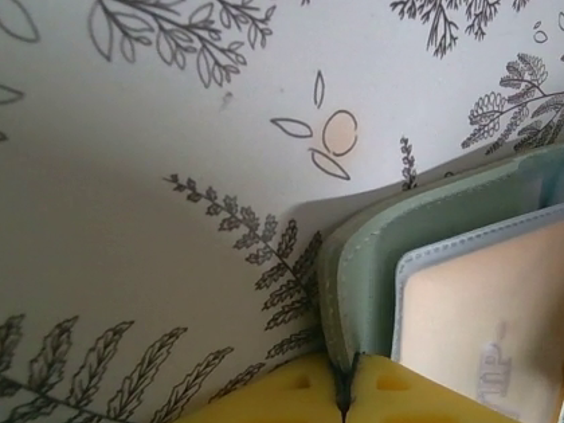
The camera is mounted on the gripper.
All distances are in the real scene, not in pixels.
Question: distance the point at column 257, row 414 and the point at column 100, row 410
A rough figure will do. Reply in plain English.
Answer: Measured point to point, the point at column 257, row 414 and the point at column 100, row 410 are 2 cm apart.

Question: The sage-green bifold wallet at column 435, row 232 is less than 6.9 cm from camera, true? Reply YES or NO.
Answer: NO.

Question: Estimate the distance from the camera to the point at column 403, row 274. A rough figure will do. Reply in plain English.
Answer: From the lens, the point at column 403, row 274 is about 9 cm away.

Question: the depth at the point at column 257, row 414? A rough figure will do. Reply in plain English.
Answer: Looking through the camera, the point at column 257, row 414 is about 7 cm away.

Question: The point at column 100, row 410 vs the point at column 473, row 91: is the first one nearer the camera? Reply YES or NO.
Answer: YES.

Question: What's the camera depth reading for the point at column 563, row 126? A rough figure will do. Reply in plain English.
Answer: Seen from the camera, the point at column 563, row 126 lies at a depth of 13 cm.

